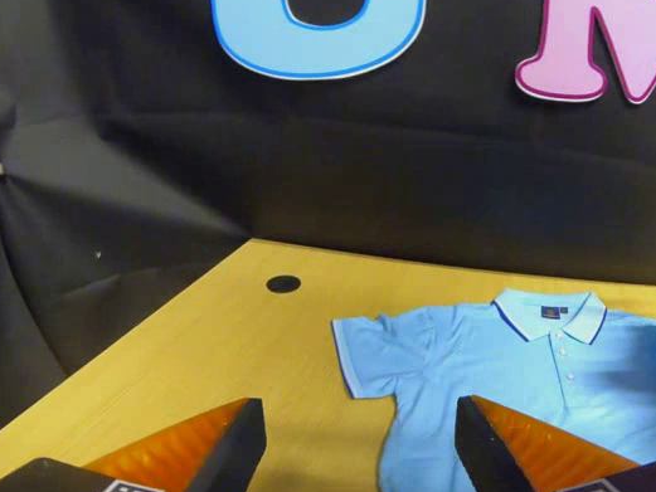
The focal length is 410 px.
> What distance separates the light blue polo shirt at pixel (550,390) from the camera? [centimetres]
37.3cm
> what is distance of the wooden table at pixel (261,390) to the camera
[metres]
0.401m
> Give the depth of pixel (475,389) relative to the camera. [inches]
15.7in
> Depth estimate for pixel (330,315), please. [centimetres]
53.4cm
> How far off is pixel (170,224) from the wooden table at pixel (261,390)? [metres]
0.429m
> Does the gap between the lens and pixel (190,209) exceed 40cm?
Yes
